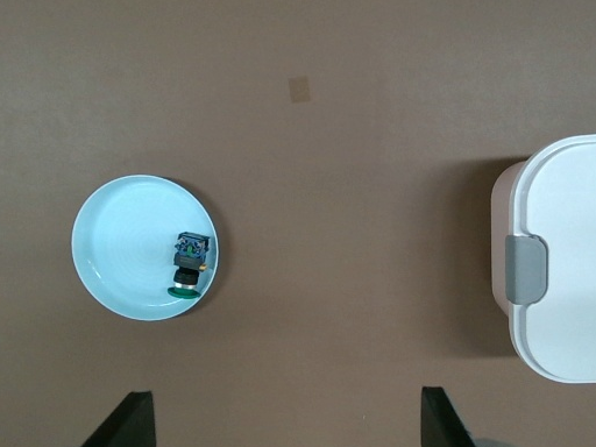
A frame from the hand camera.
Q: Does the spot at pixel (444, 229) lie farther from the camera than the spot at pixel (532, 249)? Reply YES or NO.
A: YES.
Q: Range to the spot at pixel (288, 336)? Reply in plain English.
A: The z-distance from the camera to the spot at pixel (288, 336) is 59.3 centimetres.
Q: Compute the depth of the spot at pixel (235, 101) in camera coordinates. Reply in plain English.
A: The spot at pixel (235, 101) is at a depth of 55.7 centimetres.
Q: If I'm looking through this camera, how far away is the spot at pixel (75, 169)? Reply in plain English.
A: The z-distance from the camera to the spot at pixel (75, 169) is 58.4 centimetres.
